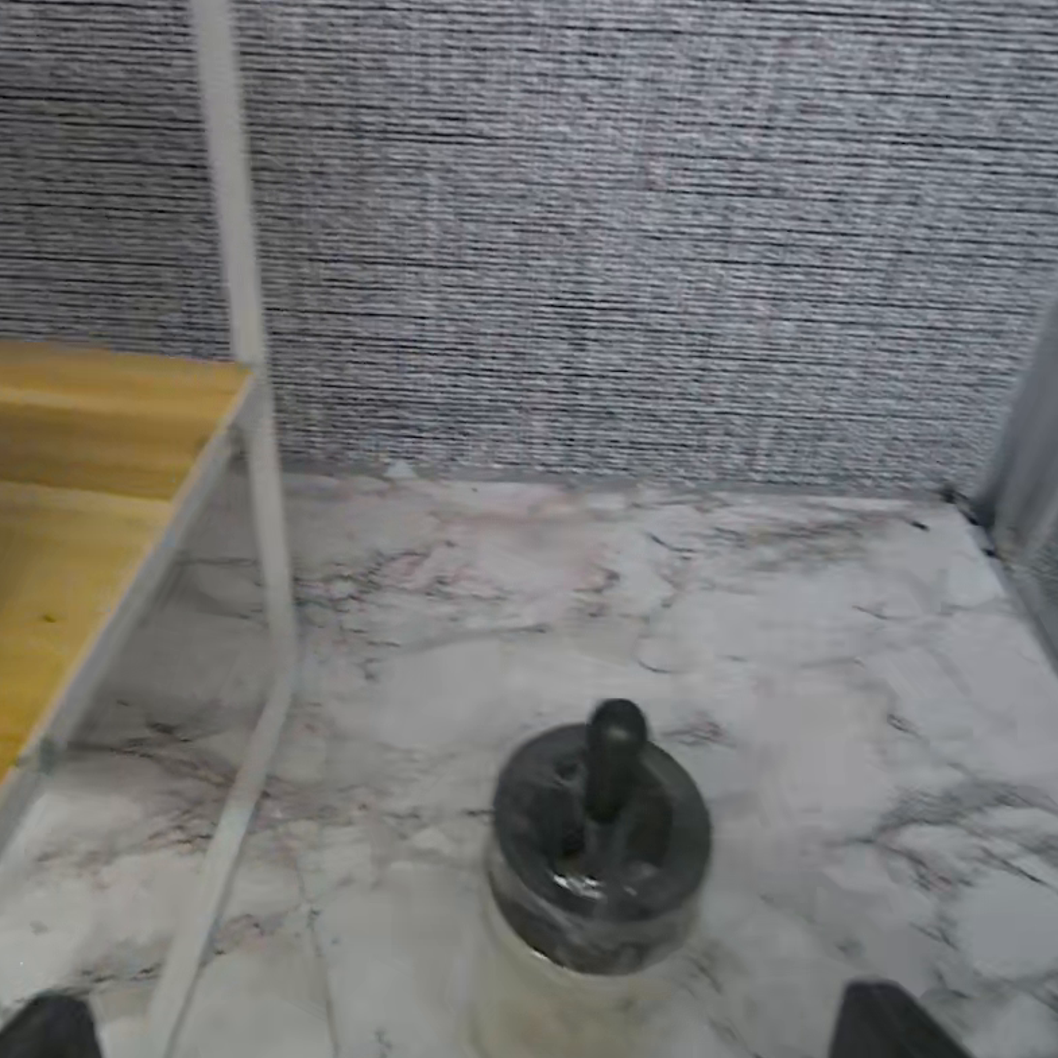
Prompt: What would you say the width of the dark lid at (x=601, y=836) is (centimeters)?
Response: 6.3

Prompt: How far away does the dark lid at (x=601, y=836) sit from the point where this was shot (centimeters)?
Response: 24.8

